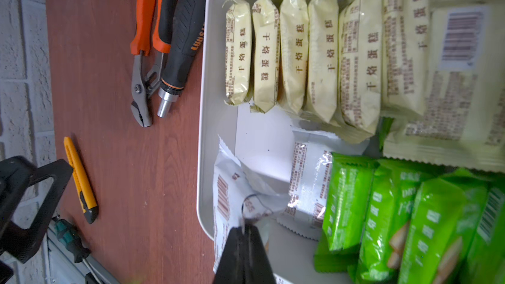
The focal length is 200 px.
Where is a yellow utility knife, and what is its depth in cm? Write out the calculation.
Position in the image: (79, 178)
Edge pixels: (69, 137), (94, 221)
Size in pixels = sqrt((94 - 69)**2 + (221 - 137)**2) = 88 px
Actual size ~ 15.8 cm
Distance from the camera = focal length * actual size / size in pixels = 200 * 15.8 / 88 = 35.9 cm
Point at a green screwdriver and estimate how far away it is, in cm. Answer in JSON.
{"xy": [68, 235], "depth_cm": 41.2}
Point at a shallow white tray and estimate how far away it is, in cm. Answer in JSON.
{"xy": [204, 122], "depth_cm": 16.1}
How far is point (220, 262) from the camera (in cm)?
7.1
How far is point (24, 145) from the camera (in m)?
0.470
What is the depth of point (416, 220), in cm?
10.8
